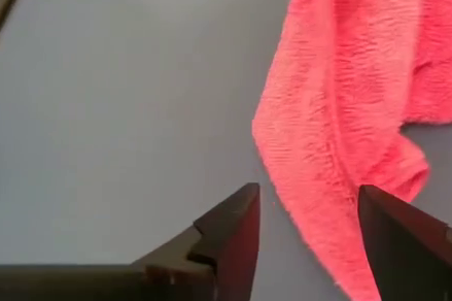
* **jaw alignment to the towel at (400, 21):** 0.049 m to the right / 0.054 m up
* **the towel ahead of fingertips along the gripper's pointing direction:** 0.072 m
